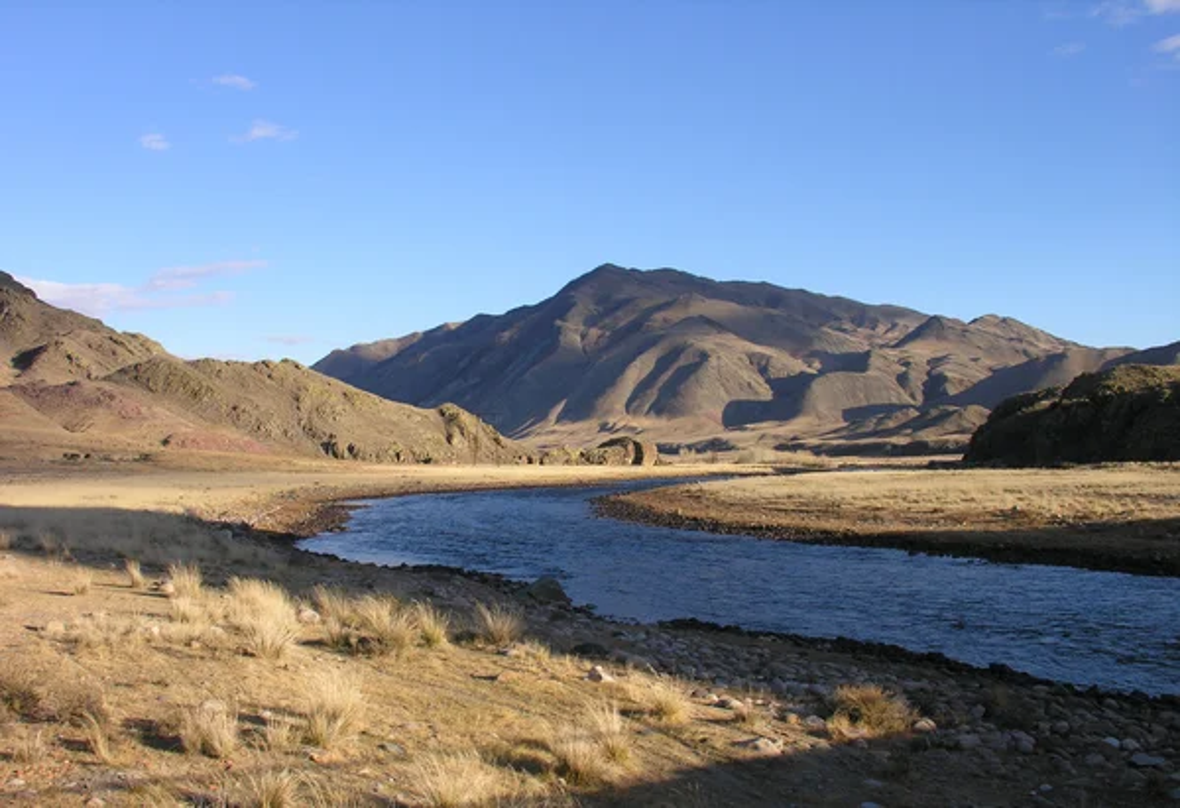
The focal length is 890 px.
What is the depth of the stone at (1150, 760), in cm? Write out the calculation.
Edges: (1129, 758), (1166, 763)
Actual span ≈ 38.7 cm
Apparent span = √((1166 - 1129)² + (763 - 758)²) = 37 px
Distance from the camera = focal length × actual span / apparent span = 890 × 38.7 / 37 = 930.9 cm
